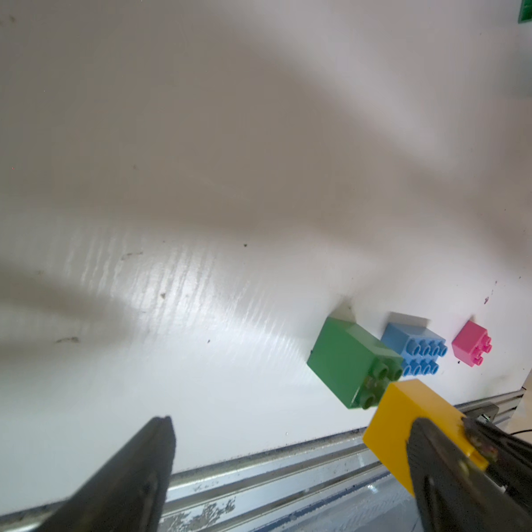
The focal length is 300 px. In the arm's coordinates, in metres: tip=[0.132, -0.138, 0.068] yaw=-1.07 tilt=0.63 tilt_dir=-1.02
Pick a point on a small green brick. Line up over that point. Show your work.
Small green brick: at (356, 364)
Where the gripper would land: (218, 336)
Offset right in the image ≈ 0.063 m
Offset up in the image ≈ -0.028 m
Image right, in the arm's axes = (cos(yaw), sin(yaw)) = (cos(-1.07), sin(-1.07)) = (0.480, -0.877)
Image up, in the arm's axes = (-sin(yaw), cos(yaw)) = (0.877, 0.480)
Move = offset right × image right + offset up × image up = 0.063 × (0.480, -0.877) + (-0.028) × (0.877, 0.480) = (0.006, -0.069) m
New position = tip + move = (0.132, -0.138) + (0.006, -0.069) = (0.138, -0.207) m
Distance to move = √(0.006² + (-0.069)²) = 0.069 m
Already lined up (within 0.02 m)? 0.069 ≥ 0.02, so no
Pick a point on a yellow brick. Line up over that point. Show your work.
Yellow brick: at (409, 401)
Where the gripper would land: (218, 336)
Offset right in the image ≈ 0.068 m
Offset up in the image ≈ -0.030 m
Image right, in the arm's axes = (cos(yaw), sin(yaw)) = (cos(-1.07), sin(-1.07)) = (0.480, -0.877)
Image up, in the arm's axes = (-sin(yaw), cos(yaw)) = (0.877, 0.480)
Move = offset right × image right + offset up × image up = 0.068 × (0.480, -0.877) + (-0.030) × (0.877, 0.480) = (0.006, -0.074) m
New position = tip + move = (0.132, -0.138) + (0.006, -0.074) = (0.138, -0.212) m
Distance to move = √(0.006² + (-0.074)²) = 0.074 m
Already lined up (within 0.02 m)? 0.074 ≥ 0.02, so no
